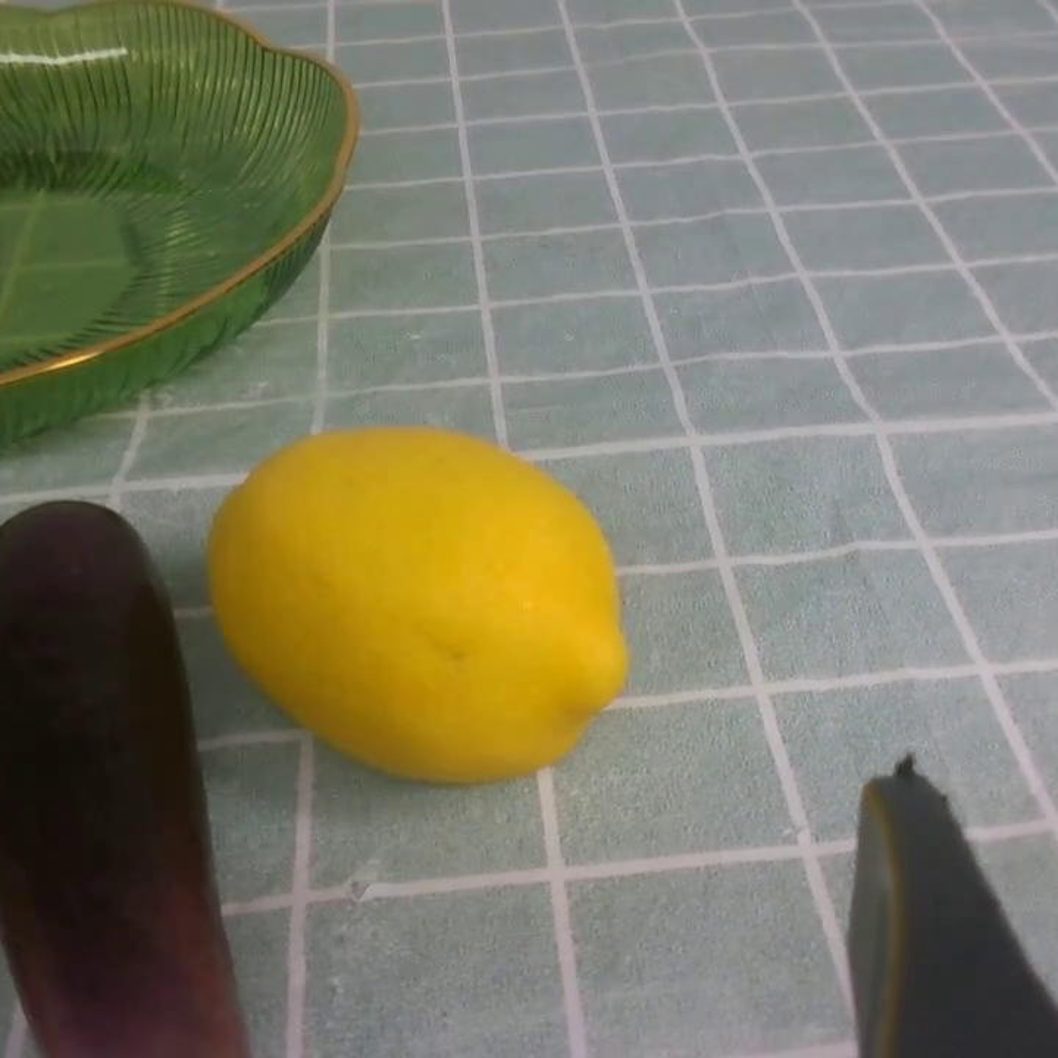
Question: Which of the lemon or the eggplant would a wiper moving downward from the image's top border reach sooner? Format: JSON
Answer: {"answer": "the lemon"}

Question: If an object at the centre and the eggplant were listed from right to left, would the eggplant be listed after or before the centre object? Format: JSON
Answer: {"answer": "after"}

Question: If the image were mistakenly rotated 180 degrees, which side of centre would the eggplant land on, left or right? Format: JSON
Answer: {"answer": "right"}

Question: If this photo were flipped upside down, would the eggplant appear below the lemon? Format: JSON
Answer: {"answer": "no"}

